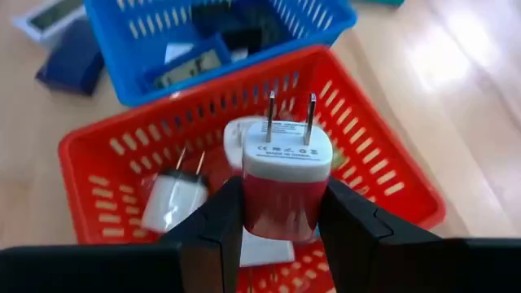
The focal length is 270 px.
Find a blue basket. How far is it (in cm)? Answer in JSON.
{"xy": [315, 19], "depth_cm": 19.7}
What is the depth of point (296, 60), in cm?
15.6
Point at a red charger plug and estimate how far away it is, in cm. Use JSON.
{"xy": [288, 147], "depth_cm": 8.3}
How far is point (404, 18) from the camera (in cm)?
25.8
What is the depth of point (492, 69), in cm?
23.6
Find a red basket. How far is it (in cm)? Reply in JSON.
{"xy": [225, 98], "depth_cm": 15.4}
